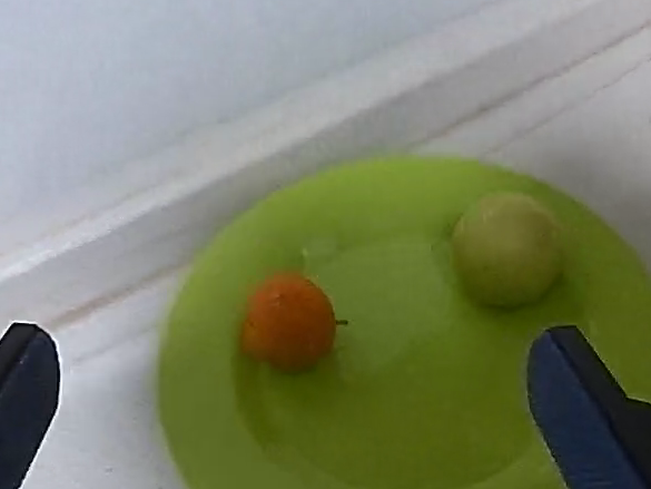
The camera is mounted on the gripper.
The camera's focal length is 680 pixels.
> Would pushing the pale green fruit at (508, 240) to the left, as seen from the camera, move it toward the small orange fruit at (291, 325)? Return JSON.
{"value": "yes"}
> Bucketing x into two bins where bin 0 is the left half, which does the pale green fruit at (508, 240) fall in, column 0 or column 1? Return JSON.
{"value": "column 1"}
